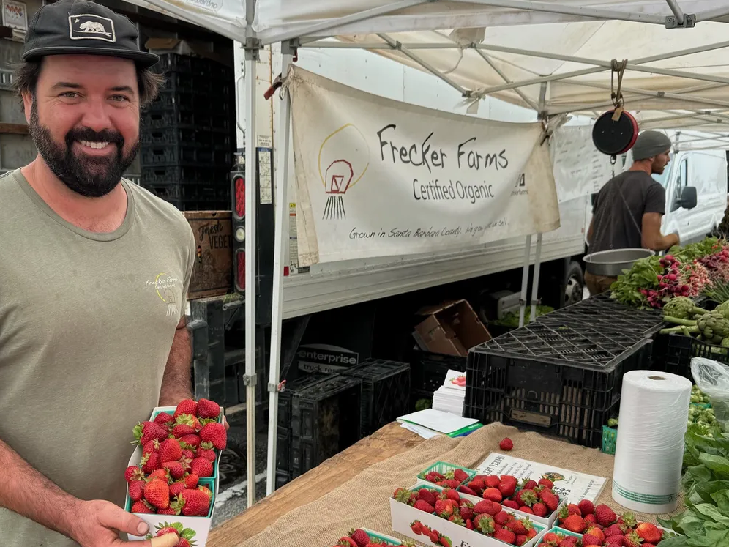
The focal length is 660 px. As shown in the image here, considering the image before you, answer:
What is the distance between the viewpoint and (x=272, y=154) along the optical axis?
4078mm

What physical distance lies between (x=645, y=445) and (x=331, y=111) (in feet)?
7.50

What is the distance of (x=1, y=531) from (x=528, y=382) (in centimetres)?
202

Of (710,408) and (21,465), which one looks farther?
(710,408)

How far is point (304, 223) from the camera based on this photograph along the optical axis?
3.53 meters

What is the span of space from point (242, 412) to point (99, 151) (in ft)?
11.4

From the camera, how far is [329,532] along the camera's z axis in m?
1.98

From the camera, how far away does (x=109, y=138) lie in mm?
1603

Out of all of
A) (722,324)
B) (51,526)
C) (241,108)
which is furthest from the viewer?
(241,108)

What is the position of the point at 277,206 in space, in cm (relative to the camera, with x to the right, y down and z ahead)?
(-44, -34, 333)

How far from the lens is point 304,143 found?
3.42 meters

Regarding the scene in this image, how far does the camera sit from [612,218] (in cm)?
588

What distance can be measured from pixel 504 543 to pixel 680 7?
201 cm

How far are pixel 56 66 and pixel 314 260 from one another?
7.03 feet

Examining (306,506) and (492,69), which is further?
(492,69)

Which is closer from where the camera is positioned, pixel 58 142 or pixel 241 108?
pixel 58 142

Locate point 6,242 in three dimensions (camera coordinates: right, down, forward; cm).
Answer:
(-82, -7, 146)

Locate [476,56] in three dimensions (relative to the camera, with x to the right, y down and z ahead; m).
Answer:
(0.78, -1.52, 4.71)

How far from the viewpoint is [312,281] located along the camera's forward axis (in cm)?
446

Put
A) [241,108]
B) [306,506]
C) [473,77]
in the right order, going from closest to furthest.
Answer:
[306,506] < [241,108] < [473,77]

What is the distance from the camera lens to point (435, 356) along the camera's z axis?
5.23 metres

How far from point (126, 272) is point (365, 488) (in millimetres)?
1156

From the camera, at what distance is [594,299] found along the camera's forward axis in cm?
435
